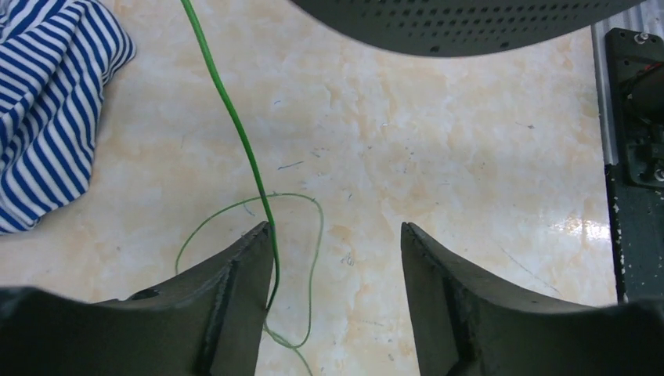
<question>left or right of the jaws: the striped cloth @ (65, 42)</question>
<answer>left</answer>
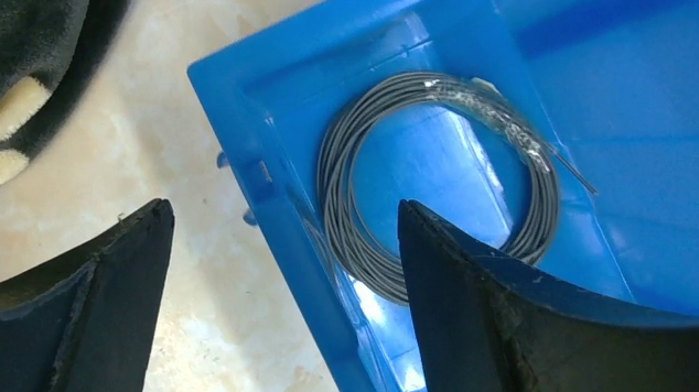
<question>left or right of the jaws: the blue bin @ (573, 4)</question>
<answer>right</answer>
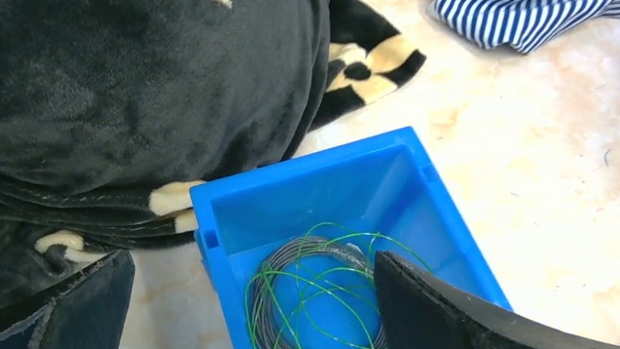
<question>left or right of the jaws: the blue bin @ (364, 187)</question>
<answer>right</answer>
